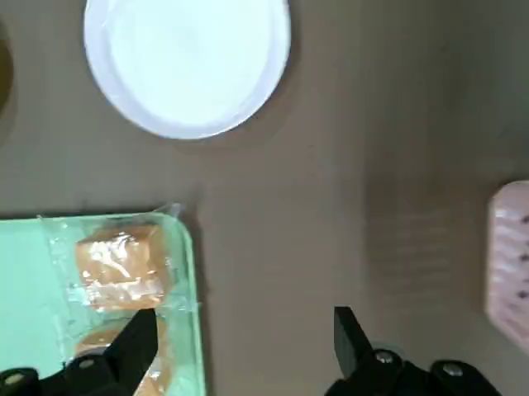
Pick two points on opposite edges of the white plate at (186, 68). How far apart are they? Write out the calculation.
Physical size ≈ 17.7 cm
Opposite edges: (91, 69), (283, 69)
Size in pixels = 283 − 91 = 192 px
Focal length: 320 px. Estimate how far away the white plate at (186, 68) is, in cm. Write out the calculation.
Depth = focal length × physical size / size in pixels = 320 × 17.7 / 192 = 29.5 cm
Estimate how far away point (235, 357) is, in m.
0.346
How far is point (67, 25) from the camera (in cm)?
30.3
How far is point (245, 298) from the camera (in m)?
0.337
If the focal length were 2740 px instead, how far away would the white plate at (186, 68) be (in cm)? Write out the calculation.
Depth = focal length × physical size / size in pixels = 2740 × 17.7 / 192 = 252.6 cm
